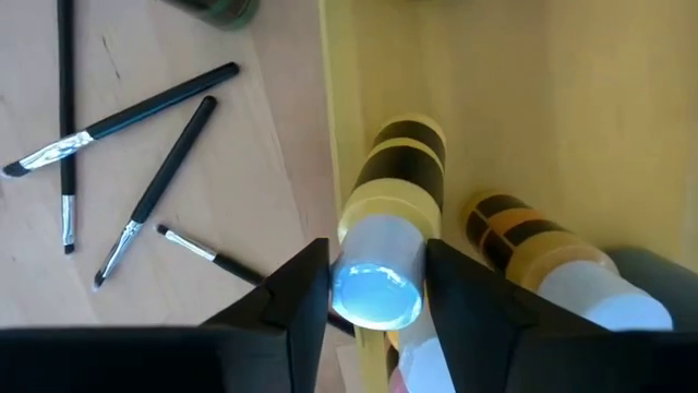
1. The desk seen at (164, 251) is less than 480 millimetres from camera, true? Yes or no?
Yes
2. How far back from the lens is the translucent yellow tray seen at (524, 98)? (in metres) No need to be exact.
About 0.18 metres
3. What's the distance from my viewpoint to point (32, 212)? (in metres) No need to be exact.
About 0.20 metres
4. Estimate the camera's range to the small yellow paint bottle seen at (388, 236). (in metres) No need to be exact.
About 0.10 metres
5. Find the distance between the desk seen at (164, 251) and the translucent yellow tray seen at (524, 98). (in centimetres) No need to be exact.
About 21 centimetres
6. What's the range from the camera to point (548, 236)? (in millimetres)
About 126 millimetres
